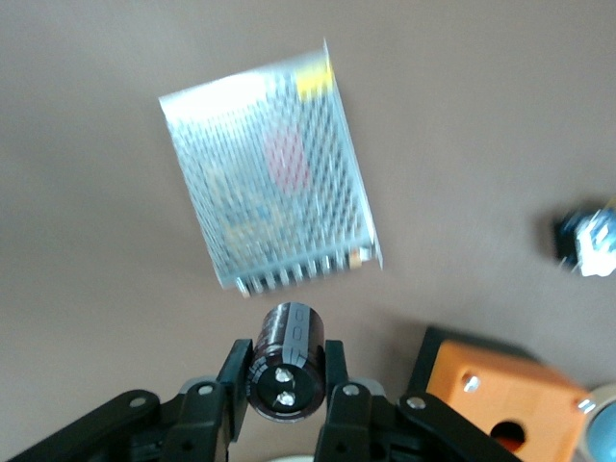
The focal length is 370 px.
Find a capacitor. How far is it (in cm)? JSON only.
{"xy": [285, 382], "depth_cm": 13.6}
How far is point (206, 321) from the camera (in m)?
0.263
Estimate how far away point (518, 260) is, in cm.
25.3
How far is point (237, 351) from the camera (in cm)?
15.0
